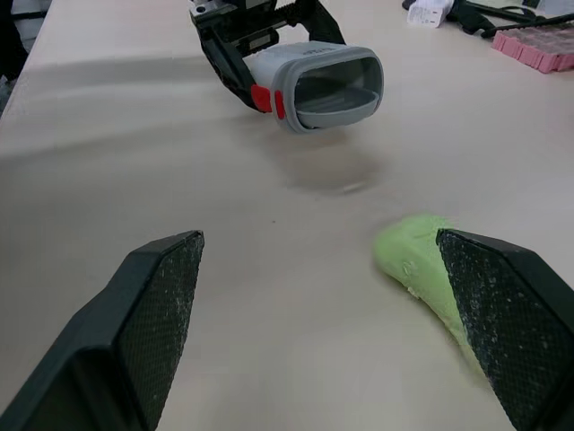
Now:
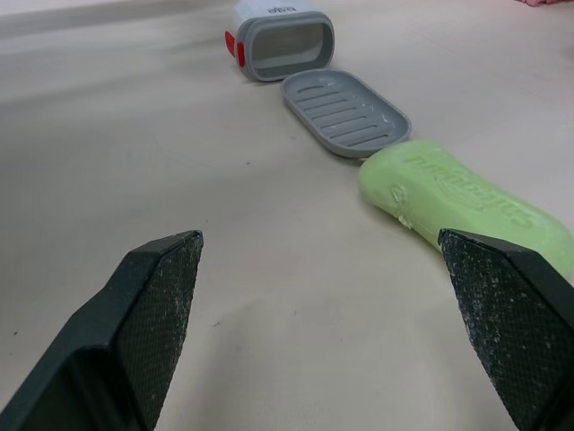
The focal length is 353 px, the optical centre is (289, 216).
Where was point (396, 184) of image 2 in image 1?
[407, 259]
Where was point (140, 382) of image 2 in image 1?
on the gripper
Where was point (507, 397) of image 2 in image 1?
on the gripper
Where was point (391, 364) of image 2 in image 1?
out of view
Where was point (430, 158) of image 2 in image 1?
hidden
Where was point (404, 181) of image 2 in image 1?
[413, 257]
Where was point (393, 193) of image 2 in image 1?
[403, 266]
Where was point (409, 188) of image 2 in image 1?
[418, 263]
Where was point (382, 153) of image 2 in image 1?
[395, 226]
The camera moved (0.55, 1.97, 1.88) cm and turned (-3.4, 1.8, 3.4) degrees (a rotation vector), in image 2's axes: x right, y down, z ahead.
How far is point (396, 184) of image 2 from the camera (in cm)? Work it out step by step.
In image 1: (407, 259)
Lens distortion: small
With the camera's turn undone = (407, 259) rotated by (3.4, -1.8, -3.4) degrees = (396, 231)
Parallax in y = 231 − 184 = 47 px
Pixels from centre = 231 − 216 = 15 px
Depth = (focal length × move down − pixels from centre × move ahead) / parallax = (353 × 1.97 − 15 × 1.88) / 47 = (695.41 − 28.2) / 47 = 667.21 / 47 = 14.2 cm
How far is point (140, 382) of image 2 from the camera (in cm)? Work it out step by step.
In image 1: it moves with the camera, so can't triangulate
Depth ≈ 6.4 cm
